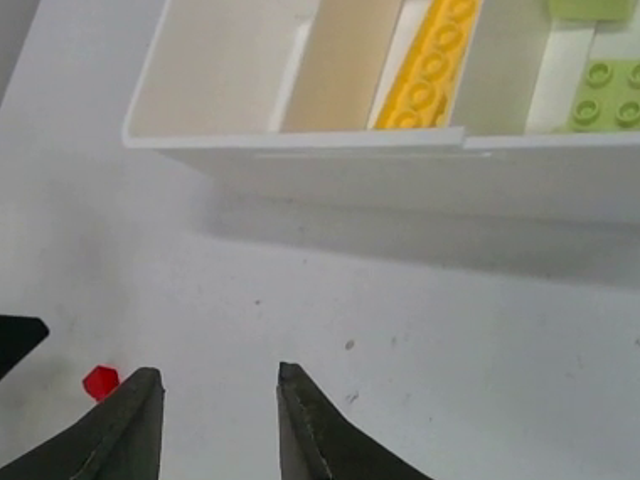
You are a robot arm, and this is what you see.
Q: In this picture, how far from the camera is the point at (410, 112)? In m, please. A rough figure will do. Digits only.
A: 0.34
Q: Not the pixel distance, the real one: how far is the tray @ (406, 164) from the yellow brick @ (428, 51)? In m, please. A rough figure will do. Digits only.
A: 0.11
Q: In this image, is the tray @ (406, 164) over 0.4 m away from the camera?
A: No.
